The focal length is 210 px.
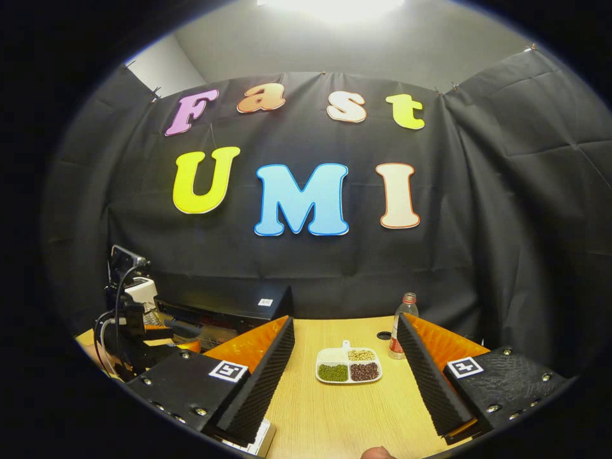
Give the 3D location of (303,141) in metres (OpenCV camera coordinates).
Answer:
(-0.025, -0.409, 0.774)

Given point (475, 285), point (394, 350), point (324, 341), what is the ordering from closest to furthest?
point (394, 350), point (324, 341), point (475, 285)

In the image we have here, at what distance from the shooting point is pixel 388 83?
2.899 feet

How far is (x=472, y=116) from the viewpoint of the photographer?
2.258 feet

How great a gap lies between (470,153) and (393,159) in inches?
18.46

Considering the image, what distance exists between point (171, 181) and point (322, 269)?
79.3 centimetres

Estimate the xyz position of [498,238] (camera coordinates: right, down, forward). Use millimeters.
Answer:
(798, 39, 577)

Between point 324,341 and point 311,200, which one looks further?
point 311,200

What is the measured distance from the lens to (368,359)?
360mm

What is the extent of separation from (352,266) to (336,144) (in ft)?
1.818

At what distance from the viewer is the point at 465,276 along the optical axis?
27.06 inches

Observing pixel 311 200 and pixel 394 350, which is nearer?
pixel 394 350

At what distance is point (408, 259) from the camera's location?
0.702 m

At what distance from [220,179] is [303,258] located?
47.8cm

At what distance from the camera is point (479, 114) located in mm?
640

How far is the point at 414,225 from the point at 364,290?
1.143 feet

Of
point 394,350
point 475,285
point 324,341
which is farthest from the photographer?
point 475,285

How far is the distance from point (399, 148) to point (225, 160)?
0.753 m

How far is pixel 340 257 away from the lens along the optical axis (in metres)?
0.705

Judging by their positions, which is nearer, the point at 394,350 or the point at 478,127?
the point at 394,350

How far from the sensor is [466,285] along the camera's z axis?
677mm

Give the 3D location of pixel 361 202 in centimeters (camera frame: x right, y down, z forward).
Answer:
(20.3, -11.6, 73.7)

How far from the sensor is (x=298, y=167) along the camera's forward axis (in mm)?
757
